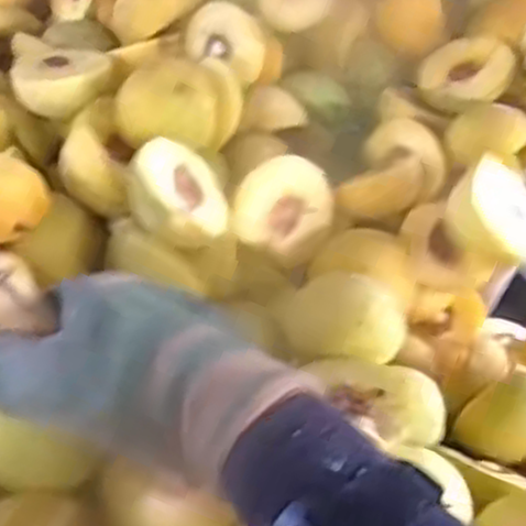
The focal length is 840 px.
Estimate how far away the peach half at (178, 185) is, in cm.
46.8
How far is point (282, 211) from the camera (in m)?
0.496
